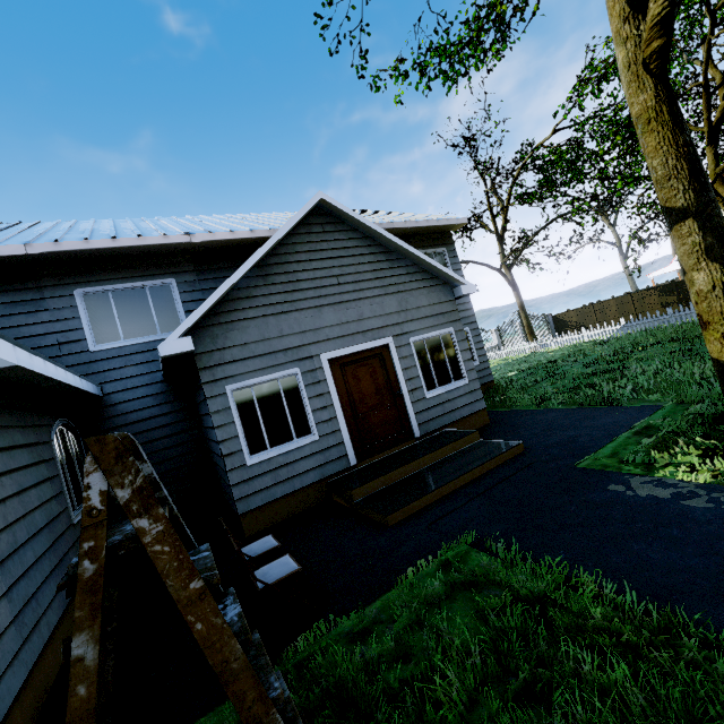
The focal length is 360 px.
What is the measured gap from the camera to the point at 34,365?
12.9ft

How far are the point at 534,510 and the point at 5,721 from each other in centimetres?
514

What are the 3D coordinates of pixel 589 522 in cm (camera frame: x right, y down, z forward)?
(242, 170, 384)

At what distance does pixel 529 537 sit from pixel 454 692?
1973 mm

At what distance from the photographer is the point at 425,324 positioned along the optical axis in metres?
8.36

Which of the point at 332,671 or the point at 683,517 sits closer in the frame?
the point at 332,671

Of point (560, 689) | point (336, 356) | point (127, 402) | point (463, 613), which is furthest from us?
point (127, 402)

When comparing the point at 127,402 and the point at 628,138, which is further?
the point at 628,138

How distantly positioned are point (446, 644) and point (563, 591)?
1087 millimetres

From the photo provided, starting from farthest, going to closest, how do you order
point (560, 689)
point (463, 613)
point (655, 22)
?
point (655, 22) → point (463, 613) → point (560, 689)

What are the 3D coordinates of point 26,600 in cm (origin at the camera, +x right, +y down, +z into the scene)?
(-323, 229, 349)

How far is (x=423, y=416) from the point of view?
7.96 metres

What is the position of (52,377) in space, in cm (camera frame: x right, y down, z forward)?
(-383, 19, 448)

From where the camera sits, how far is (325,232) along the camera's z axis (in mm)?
7516

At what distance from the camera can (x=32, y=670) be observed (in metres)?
3.31

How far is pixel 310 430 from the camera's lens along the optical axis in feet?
22.3

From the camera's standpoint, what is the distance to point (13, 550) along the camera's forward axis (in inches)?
137

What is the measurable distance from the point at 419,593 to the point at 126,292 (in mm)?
8616

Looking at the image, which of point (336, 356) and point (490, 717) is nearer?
point (490, 717)

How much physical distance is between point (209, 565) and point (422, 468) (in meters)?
5.20

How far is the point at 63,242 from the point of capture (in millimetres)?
7375

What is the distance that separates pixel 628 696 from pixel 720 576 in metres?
1.38

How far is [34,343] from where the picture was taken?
740 centimetres
